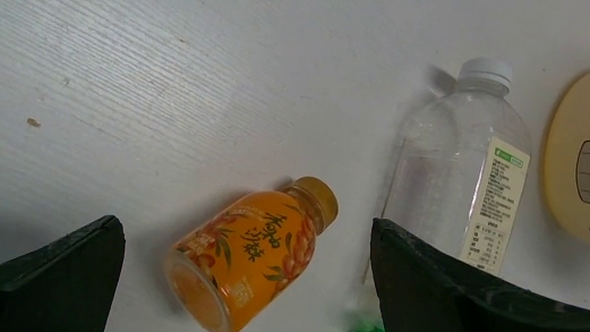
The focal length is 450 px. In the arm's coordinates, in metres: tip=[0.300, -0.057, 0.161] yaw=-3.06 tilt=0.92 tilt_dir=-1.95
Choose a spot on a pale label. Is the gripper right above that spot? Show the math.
Pale label: at (507, 164)
Spot straight below the gripper: (133, 185)
Offset right in the picture: about 0.251 m
Offset up in the picture: about 0.011 m
Picture right, in the arm's axes = (cos(yaw), sin(yaw)) = (cos(-3.06), sin(-3.06)) = (-0.997, -0.082)
Picture up, in the arm's axes = (-sin(yaw), cos(yaw)) = (0.082, -0.997)
Move = offset right * picture right + offset up * picture up = 0.251 * (-0.997, -0.082) + 0.011 * (0.082, -0.997) = (-0.249, -0.032) m
New position = tip + move = (0.300, -0.057) + (-0.249, -0.032) = (0.051, -0.089) m
Length of the move = sqrt((-0.249)^2 + (-0.032)^2) = 0.251 m
Lined up (within 0.02 m)? 0.251 >= 0.02, so no
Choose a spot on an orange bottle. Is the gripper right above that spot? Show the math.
Orange bottle: at (225, 270)
Spot straight below the gripper: (133, 185)
Offset right in the picture: about 0.032 m
Offset up in the picture: about -0.041 m
Picture right, in the arm's axes = (cos(yaw), sin(yaw)) = (cos(-3.06), sin(-3.06)) = (-0.997, -0.082)
Picture up, in the arm's axes = (-sin(yaw), cos(yaw)) = (0.082, -0.997)
Move = offset right * picture right + offset up * picture up = 0.032 * (-0.997, -0.082) + (-0.041) * (0.082, -0.997) = (-0.035, 0.038) m
New position = tip + move = (0.300, -0.057) + (-0.035, 0.038) = (0.265, -0.019) m
Length of the move = sqrt((-0.035)^2 + 0.038^2) = 0.052 m
Lined up (within 0.02 m)? 0.052 >= 0.02, so no
